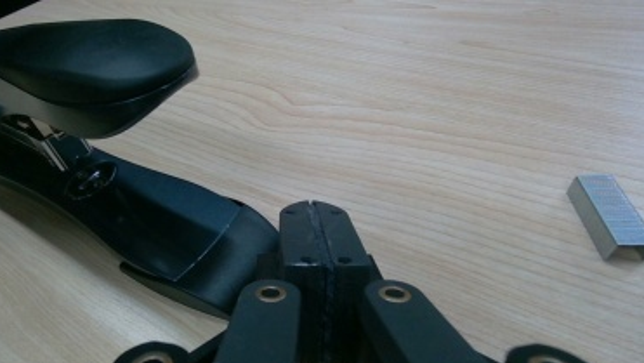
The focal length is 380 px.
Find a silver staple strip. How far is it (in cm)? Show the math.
Position in the image: (615, 224)
Opposite edges: (586, 175), (635, 260)
Size in the image = √((635 - 586)² + (260 - 175)²) = 98 px
Physical size ≈ 3.6 cm
Depth = focal length × physical size / size in the image = 380 × 3.6 / 98 = 14.0 cm
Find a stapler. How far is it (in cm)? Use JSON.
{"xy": [35, 89], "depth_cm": 10.4}
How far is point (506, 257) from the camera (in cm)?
14.4
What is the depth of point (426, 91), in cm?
22.6
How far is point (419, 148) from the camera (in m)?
0.193
